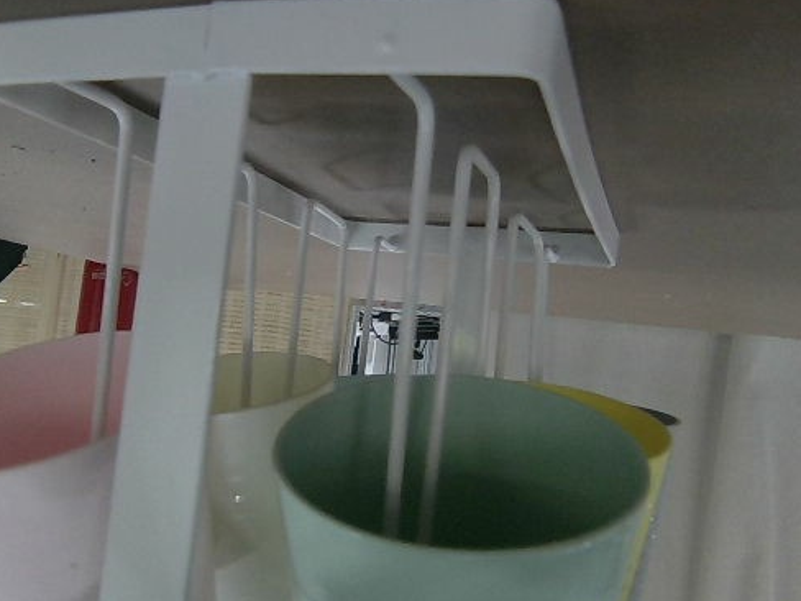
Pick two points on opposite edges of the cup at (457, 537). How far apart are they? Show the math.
Real size ≈ 7.0 cm
Opposite edges: (288, 537), (632, 537)
Size in the image = 632 − 288 = 344 px
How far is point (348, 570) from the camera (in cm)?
14.9
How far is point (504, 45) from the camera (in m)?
0.130
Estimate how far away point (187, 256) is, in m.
0.149
